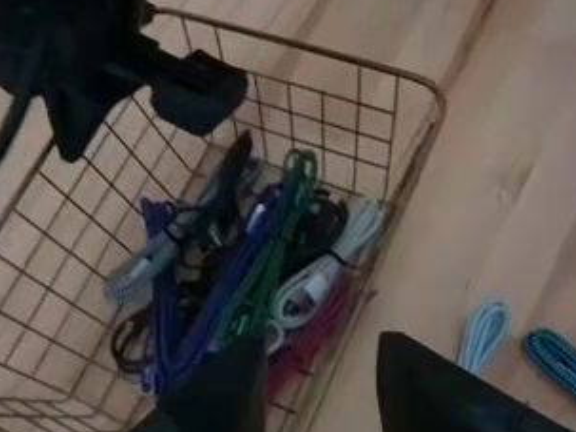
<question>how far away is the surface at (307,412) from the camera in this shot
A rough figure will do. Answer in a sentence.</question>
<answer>In this image, the depth of the surface at (307,412) is roughly 42cm.</answer>
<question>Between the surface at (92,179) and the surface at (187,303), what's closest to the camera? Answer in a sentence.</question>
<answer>Looking at the surface at (92,179) and the surface at (187,303), the camera sits closer to the surface at (187,303).</answer>
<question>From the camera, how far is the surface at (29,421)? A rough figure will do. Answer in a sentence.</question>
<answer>From the lens, the surface at (29,421) is about 43cm away.</answer>
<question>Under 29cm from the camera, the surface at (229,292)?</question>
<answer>no</answer>
